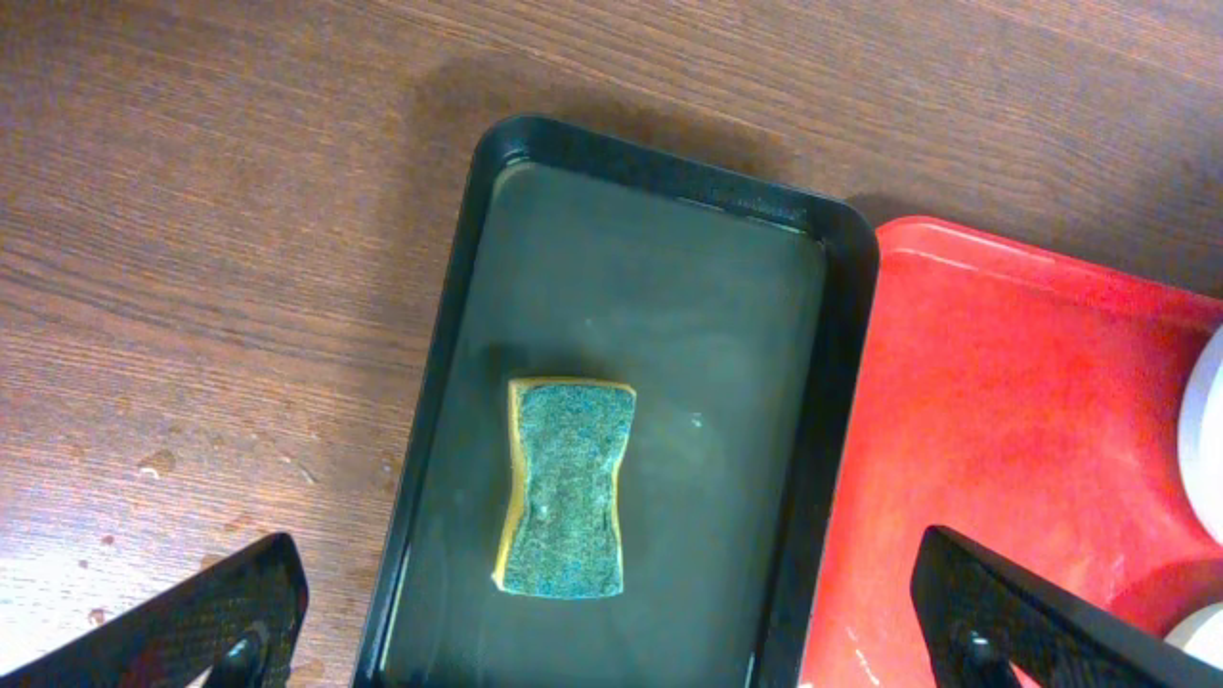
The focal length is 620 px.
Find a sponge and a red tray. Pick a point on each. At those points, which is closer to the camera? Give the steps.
Sponge: pixel (570, 413), depth ~ 27.0 cm
Red tray: pixel (1034, 350), depth ~ 34.6 cm
Depths: 27.0 < 34.6
Answer: sponge
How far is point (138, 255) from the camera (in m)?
0.268
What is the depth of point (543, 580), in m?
0.267
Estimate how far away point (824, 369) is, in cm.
30.8
